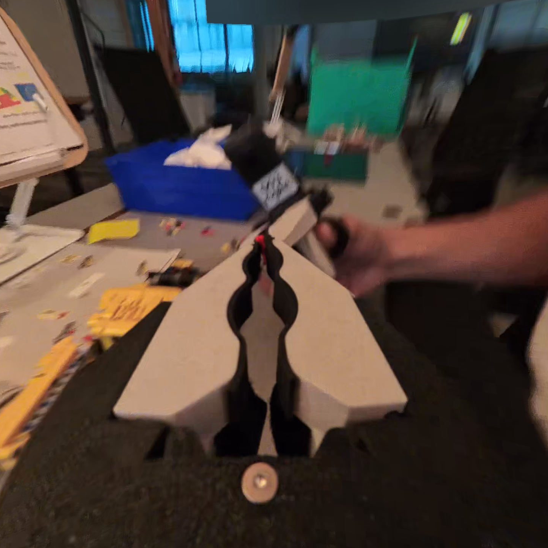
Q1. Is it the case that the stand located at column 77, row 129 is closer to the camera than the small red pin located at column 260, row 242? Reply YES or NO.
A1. NO.

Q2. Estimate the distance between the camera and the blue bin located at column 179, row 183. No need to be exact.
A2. Around 54cm.

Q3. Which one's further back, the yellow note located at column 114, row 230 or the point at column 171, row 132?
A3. The point at column 171, row 132 is the more distant one.

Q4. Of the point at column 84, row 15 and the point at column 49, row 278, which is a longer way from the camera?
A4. The point at column 84, row 15 is more distant.

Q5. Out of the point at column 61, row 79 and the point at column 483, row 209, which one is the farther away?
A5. The point at column 61, row 79, I'd say.

